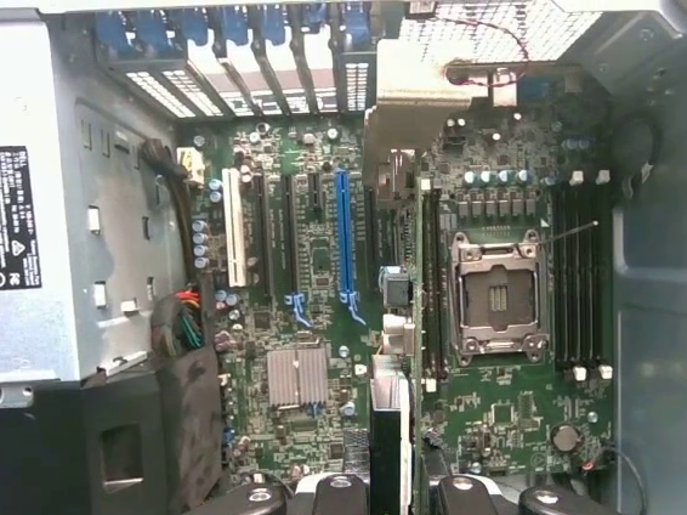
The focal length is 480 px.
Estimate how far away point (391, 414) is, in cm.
12.6
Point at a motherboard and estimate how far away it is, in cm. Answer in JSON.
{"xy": [305, 249], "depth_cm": 36.4}
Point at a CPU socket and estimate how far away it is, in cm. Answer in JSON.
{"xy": [497, 296], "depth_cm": 36.8}
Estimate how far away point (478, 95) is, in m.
0.332
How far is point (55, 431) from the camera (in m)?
0.220
